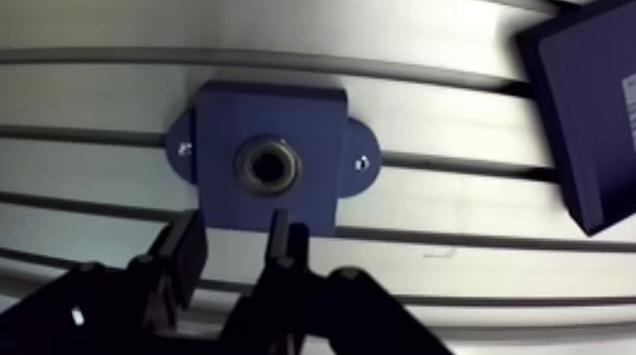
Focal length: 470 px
The depth at the surface at column 109, row 3 is 22.7 cm.
Going straight from the surface at column 109, row 3 to the surface at column 601, row 343 covers 41.9 cm.
From the lens, the surface at column 631, row 260 is about 29.1 cm away.
The real-world distance between the surface at column 488, row 70 and the surface at column 494, row 74 is approximately 0.4 cm.
The surface at column 159, row 206 has a depth from the camera of 27.8 cm.
From the camera's viewpoint, the farther of the surface at column 104, row 98 and the surface at column 601, row 343 is the surface at column 601, row 343.
